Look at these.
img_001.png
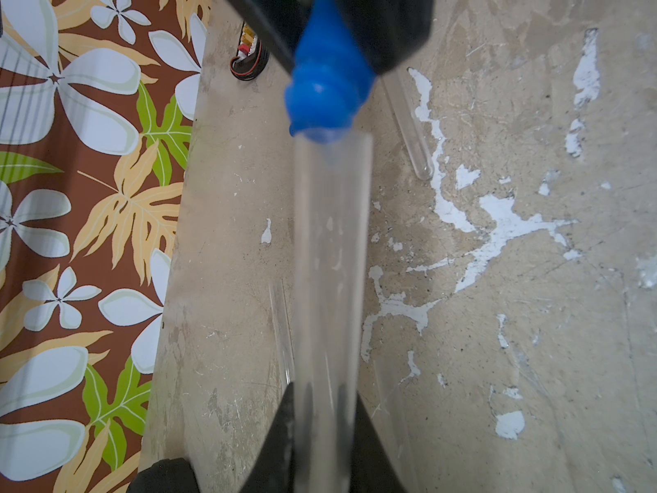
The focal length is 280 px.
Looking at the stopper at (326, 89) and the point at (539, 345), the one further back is the point at (539, 345).
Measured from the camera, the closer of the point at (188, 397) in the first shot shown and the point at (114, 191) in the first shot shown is the point at (188, 397) in the first shot shown.
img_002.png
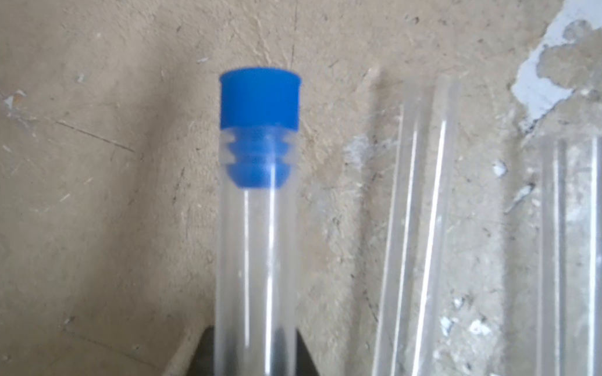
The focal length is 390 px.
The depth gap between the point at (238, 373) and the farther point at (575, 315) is 5 centimeters.
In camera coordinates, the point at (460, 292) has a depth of 13 centimeters.
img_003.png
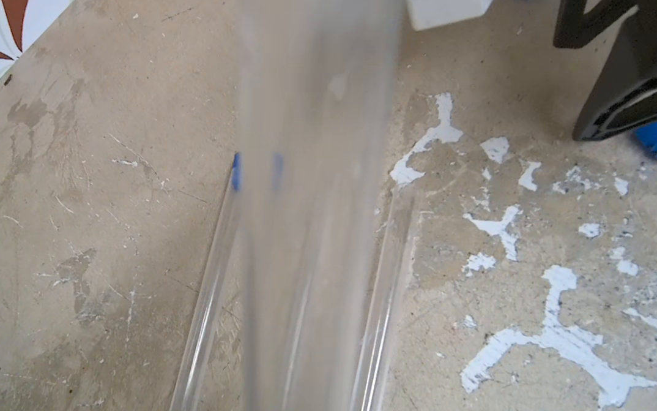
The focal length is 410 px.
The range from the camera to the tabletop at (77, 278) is 26 centimeters.
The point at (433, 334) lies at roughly 20 centimeters from the camera.
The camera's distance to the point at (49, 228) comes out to 29 centimeters.
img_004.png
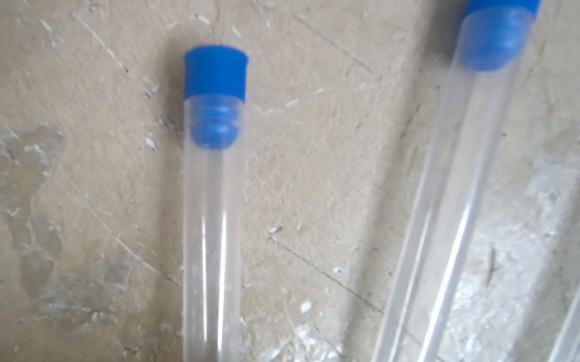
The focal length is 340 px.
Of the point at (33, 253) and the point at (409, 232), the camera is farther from the point at (409, 232).
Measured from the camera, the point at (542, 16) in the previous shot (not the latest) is 28 centimeters away.
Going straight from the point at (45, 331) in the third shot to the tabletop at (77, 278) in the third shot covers 4 centimeters.
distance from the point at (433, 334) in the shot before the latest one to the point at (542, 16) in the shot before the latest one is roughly 19 centimeters
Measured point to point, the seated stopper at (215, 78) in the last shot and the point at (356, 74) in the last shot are 4 centimeters apart.
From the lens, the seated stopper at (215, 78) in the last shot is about 8 centimeters away.
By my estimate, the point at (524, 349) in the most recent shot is 11 centimeters from the camera.
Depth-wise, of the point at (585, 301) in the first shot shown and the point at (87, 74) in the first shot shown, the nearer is the point at (585, 301) in the first shot shown.
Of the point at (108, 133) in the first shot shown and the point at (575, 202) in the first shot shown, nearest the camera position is the point at (575, 202) in the first shot shown.
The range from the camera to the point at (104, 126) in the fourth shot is 9 centimeters.
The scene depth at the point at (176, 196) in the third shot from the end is 12 centimeters.
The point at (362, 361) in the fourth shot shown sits 10 centimeters from the camera.
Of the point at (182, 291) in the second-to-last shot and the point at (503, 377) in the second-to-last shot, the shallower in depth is the point at (503, 377) in the second-to-last shot.
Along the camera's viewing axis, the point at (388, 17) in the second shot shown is 12 centimeters out.
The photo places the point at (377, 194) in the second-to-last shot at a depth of 24 centimeters.
